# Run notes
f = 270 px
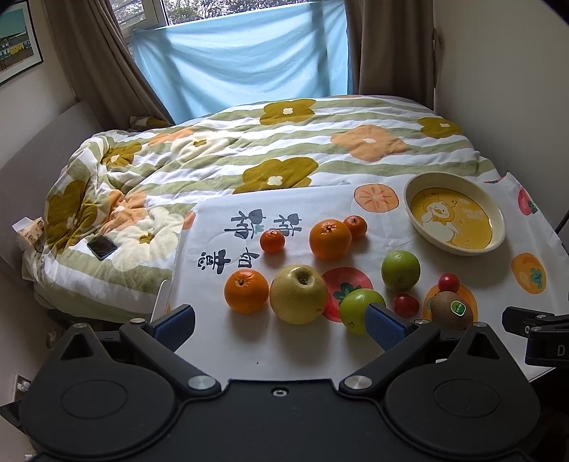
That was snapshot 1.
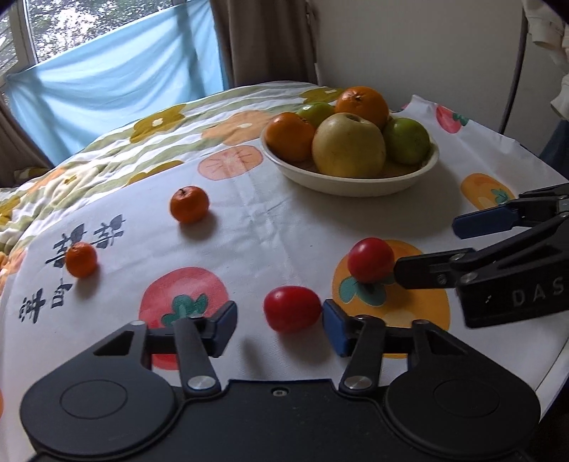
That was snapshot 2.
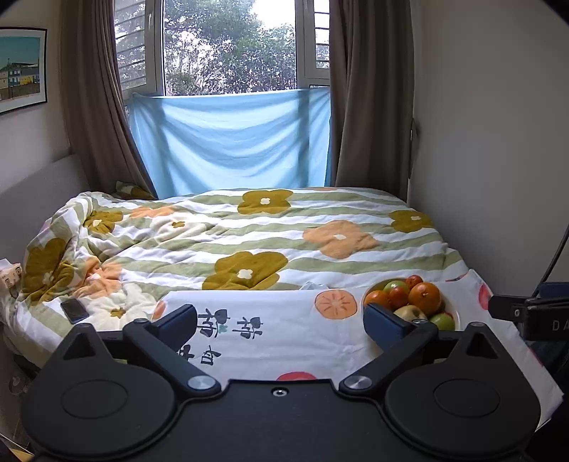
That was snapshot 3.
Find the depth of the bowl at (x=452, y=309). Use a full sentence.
Seen from the camera, the bowl at (x=452, y=309) lies at a depth of 42.1 centimeters.
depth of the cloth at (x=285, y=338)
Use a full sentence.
The camera sees the cloth at (x=285, y=338) at a depth of 43.7 centimeters.
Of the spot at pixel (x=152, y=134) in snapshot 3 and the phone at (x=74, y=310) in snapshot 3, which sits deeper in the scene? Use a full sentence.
Of the pair the spot at pixel (x=152, y=134) in snapshot 3 and the phone at (x=74, y=310) in snapshot 3, the one farther out is the spot at pixel (x=152, y=134) in snapshot 3.
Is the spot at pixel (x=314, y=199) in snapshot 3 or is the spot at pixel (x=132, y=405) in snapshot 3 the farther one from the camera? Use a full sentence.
For the spot at pixel (x=314, y=199) in snapshot 3 versus the spot at pixel (x=132, y=405) in snapshot 3, the deeper object is the spot at pixel (x=314, y=199) in snapshot 3.
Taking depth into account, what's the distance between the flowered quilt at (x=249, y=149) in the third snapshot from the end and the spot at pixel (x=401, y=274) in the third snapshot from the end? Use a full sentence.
The distance of the flowered quilt at (x=249, y=149) in the third snapshot from the end from the spot at pixel (x=401, y=274) in the third snapshot from the end is about 87.7 centimeters.
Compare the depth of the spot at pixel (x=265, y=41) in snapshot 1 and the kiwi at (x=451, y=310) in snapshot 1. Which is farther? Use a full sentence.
From the camera's viewpoint, the farther of the spot at pixel (x=265, y=41) in snapshot 1 and the kiwi at (x=451, y=310) in snapshot 1 is the spot at pixel (x=265, y=41) in snapshot 1.
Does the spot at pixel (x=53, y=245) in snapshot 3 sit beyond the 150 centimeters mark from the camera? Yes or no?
No.
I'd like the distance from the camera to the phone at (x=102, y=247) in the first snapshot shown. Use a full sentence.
The camera depth at the phone at (x=102, y=247) in the first snapshot shown is 76.6 centimeters.
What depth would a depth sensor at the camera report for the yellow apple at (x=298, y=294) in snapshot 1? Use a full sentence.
In camera coordinates, the yellow apple at (x=298, y=294) in snapshot 1 has a depth of 29.2 centimeters.
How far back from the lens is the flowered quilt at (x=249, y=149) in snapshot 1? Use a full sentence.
The flowered quilt at (x=249, y=149) in snapshot 1 sits 102.2 centimeters from the camera.
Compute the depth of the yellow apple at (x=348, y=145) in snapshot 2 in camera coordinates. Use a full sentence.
The yellow apple at (x=348, y=145) in snapshot 2 lies at roughly 21.6 centimeters from the camera.
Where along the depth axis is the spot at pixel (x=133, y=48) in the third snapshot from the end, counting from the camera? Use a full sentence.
The distance from the camera to the spot at pixel (x=133, y=48) in the third snapshot from the end is 112.6 centimeters.
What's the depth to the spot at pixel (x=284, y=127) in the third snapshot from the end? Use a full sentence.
From the lens, the spot at pixel (x=284, y=127) in the third snapshot from the end is about 108.8 centimeters away.
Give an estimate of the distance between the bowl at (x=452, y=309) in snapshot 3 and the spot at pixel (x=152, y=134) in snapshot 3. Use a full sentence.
The estimated distance from the spot at pixel (x=152, y=134) in snapshot 3 to the bowl at (x=452, y=309) in snapshot 3 is 181.4 centimeters.
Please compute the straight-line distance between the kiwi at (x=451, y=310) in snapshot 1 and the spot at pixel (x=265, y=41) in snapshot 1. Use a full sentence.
The spot at pixel (x=265, y=41) in snapshot 1 lies at a distance from the kiwi at (x=451, y=310) in snapshot 1 of about 164.8 centimeters.
